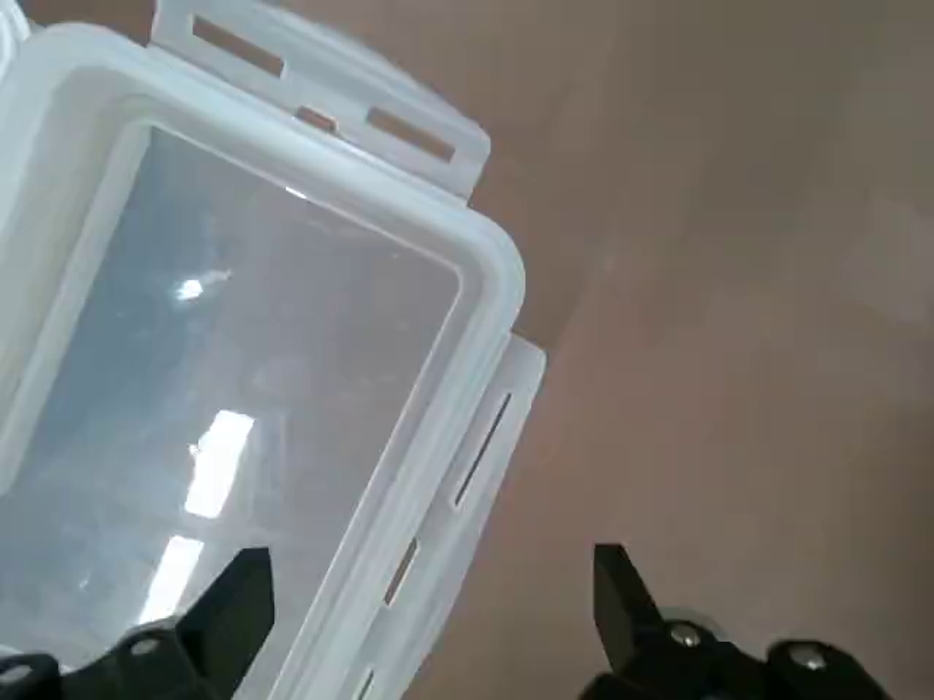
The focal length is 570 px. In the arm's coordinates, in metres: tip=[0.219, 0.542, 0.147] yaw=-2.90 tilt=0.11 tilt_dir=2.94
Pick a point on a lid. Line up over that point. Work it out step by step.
Lid: at (250, 363)
Going straight down, the gripper lands at: (430, 456)
Offset right in the picture ~ -0.085 m
Offset up in the picture ~ 0.030 m
Picture right, in the arm's axes = (cos(yaw), sin(yaw)) = (cos(-2.90), sin(-2.90)) = (-0.971, -0.239)
Picture up, in the arm's axes = (-sin(yaw), cos(yaw)) = (0.239, -0.971)
Move = offset right * picture right + offset up * picture up = -0.085 * (-0.971, -0.239) + 0.030 * (0.239, -0.971) = (0.090, -0.009) m
Target = tip + move = (0.219, 0.542) + (0.090, -0.009) = (0.309, 0.533) m
Length of the move = sqrt(0.090**2 + (-0.009)**2) = 0.090 m
Already lined up (within 0.02 m)? 0.090 >= 0.02, so no
